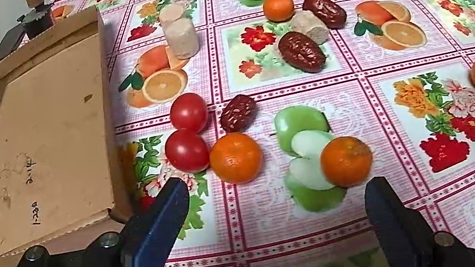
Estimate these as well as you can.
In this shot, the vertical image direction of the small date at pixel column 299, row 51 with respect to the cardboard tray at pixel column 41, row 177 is up.
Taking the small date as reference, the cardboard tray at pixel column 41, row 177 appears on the left side in the photo.
